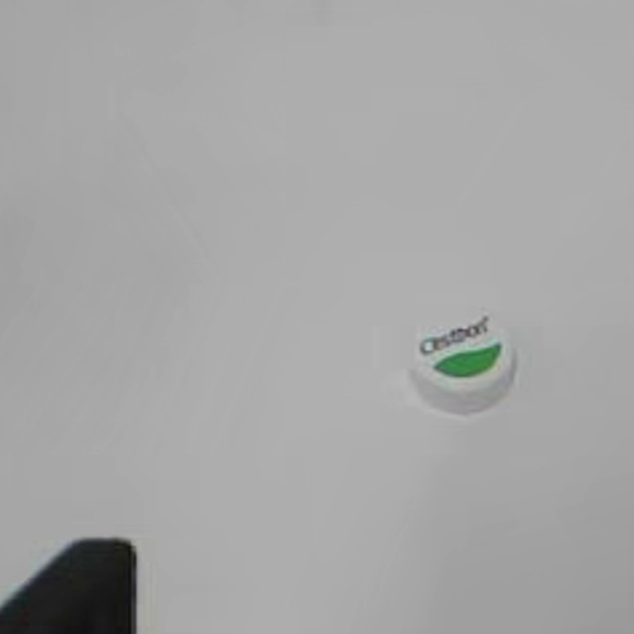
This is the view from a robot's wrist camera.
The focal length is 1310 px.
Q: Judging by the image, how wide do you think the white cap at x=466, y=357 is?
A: Approximately 2.9 cm
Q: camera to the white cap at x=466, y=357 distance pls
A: Approximately 37.8 cm
